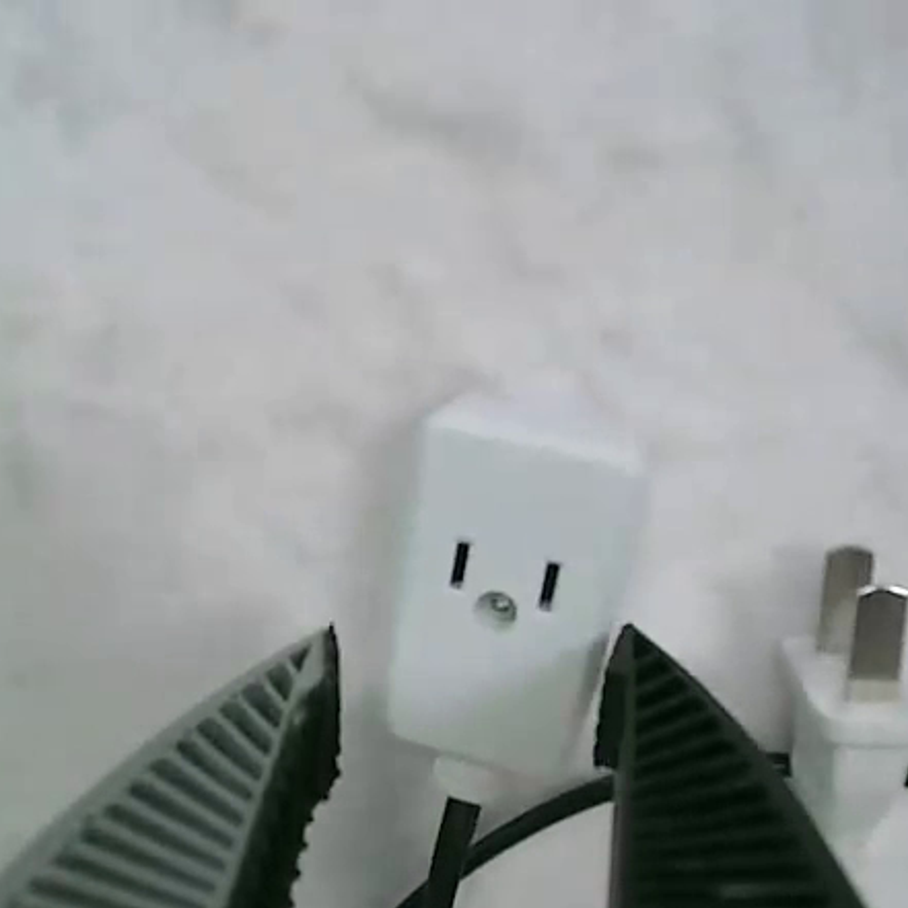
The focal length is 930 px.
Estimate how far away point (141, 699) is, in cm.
16.2
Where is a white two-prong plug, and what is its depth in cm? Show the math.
Pixel: (855, 736)
Opposite edges: (841, 548), (855, 851)
Apparent span = sqrt((855 - 841)^2 + (851 - 548)^2) = 303 px
Actual span: about 4.5 cm
Depth = focal length * actual span / apparent span = 930 * 4.5 / 303 = 13.8 cm
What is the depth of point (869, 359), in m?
0.124
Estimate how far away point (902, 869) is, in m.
0.143
